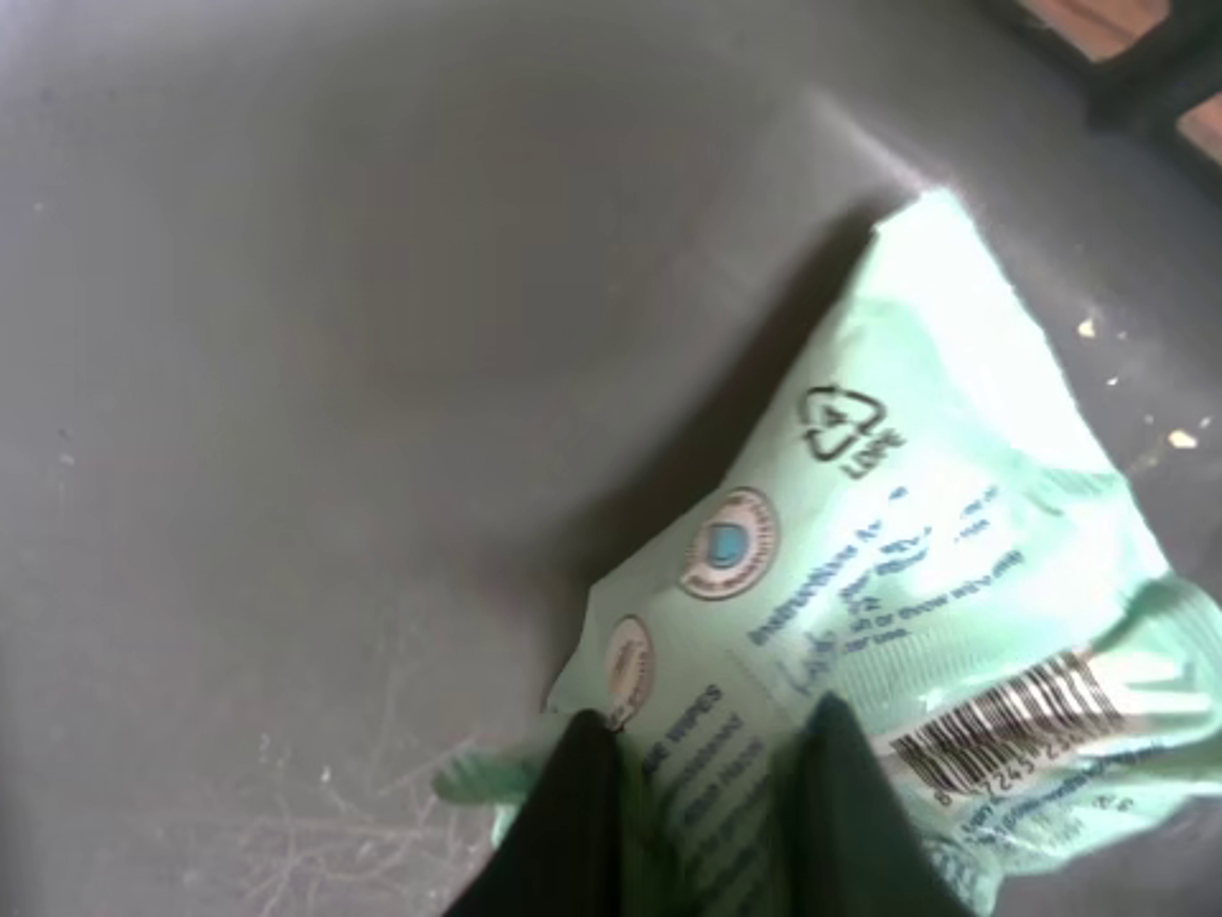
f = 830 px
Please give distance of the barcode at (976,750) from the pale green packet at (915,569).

Approx. 0.9 inches

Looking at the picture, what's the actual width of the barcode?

Approx. 0.5 inches

